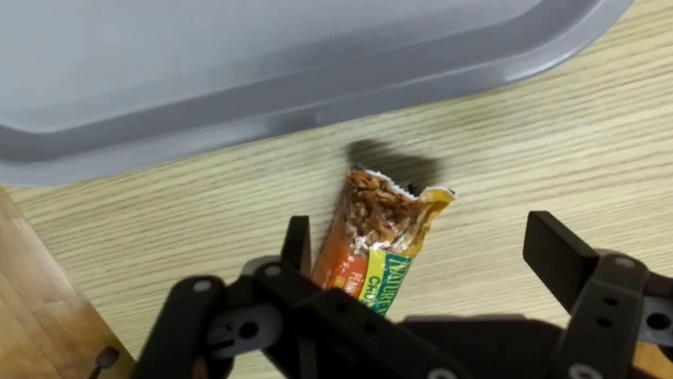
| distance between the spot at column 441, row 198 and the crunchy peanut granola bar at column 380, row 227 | 1.2 inches. |
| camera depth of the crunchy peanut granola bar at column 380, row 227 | 6.9 inches. |
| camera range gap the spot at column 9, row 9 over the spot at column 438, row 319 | 2.2 inches. |
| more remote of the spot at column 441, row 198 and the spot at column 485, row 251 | The spot at column 485, row 251. |
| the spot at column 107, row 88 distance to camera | 6.7 inches. |
